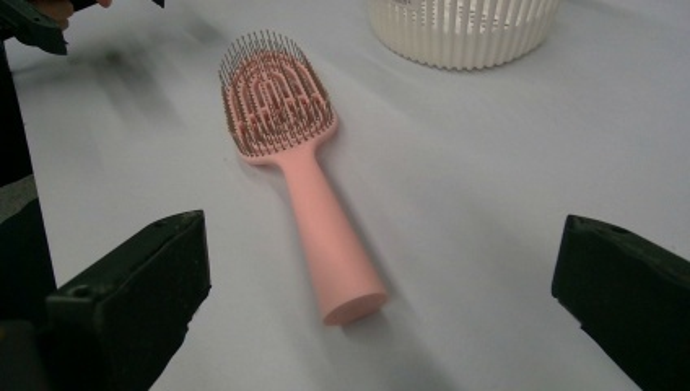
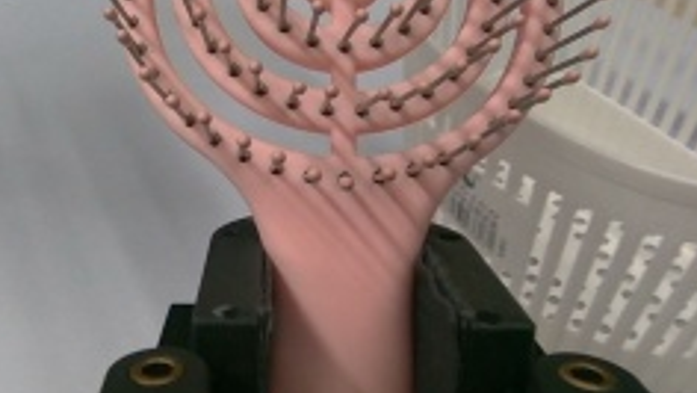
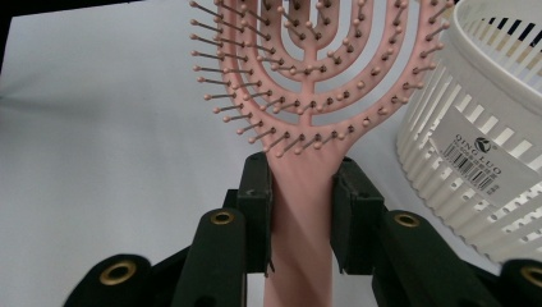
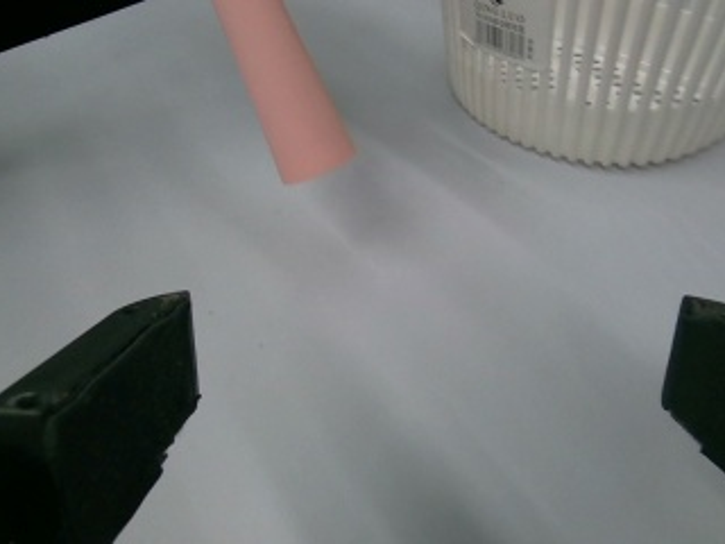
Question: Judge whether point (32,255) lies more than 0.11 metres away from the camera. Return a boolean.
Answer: True

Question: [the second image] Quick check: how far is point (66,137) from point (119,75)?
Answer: 0.056 metres.

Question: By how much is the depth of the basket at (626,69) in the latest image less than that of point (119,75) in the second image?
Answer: 0.184 metres.

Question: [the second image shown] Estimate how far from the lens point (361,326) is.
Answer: 0.075 metres.

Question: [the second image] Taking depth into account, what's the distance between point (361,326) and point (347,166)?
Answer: 0.019 metres.

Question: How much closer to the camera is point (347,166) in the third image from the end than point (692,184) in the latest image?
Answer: 0.125 metres.

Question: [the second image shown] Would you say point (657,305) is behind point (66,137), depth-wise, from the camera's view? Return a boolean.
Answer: False

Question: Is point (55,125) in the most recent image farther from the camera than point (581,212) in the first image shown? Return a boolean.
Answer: True

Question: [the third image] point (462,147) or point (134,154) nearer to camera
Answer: Point (462,147).

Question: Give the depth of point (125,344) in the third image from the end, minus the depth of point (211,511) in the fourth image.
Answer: 0.085 metres.

